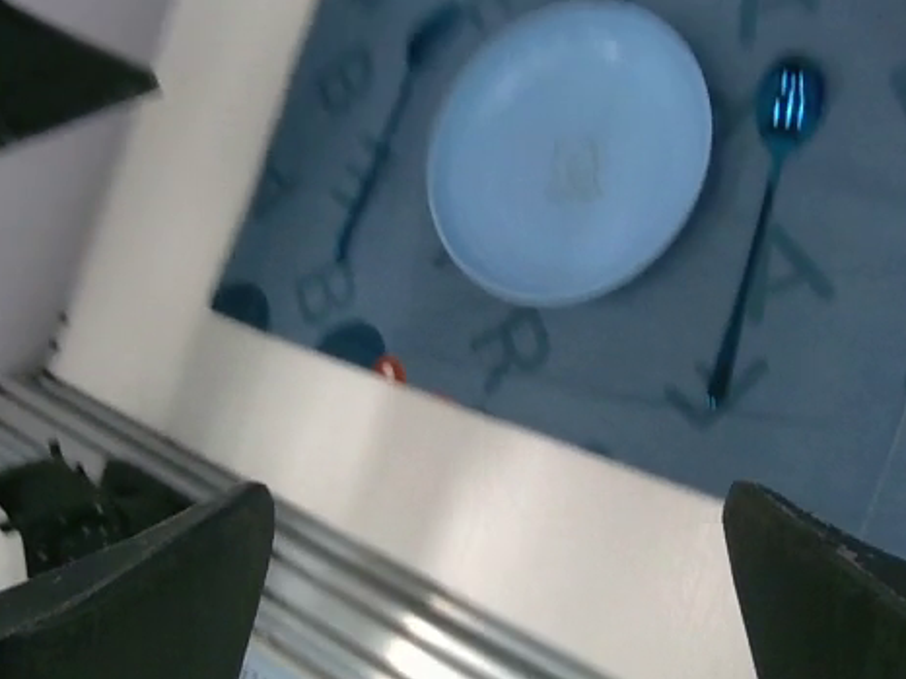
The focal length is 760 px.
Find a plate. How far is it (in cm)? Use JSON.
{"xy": [574, 131], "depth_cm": 51.6}
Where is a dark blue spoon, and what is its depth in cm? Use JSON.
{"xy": [790, 102], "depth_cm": 43.9}
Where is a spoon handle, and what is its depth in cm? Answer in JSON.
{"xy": [724, 364], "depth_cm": 45.8}
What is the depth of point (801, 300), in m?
0.44
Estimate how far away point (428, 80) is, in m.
0.58
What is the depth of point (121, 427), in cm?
69.1
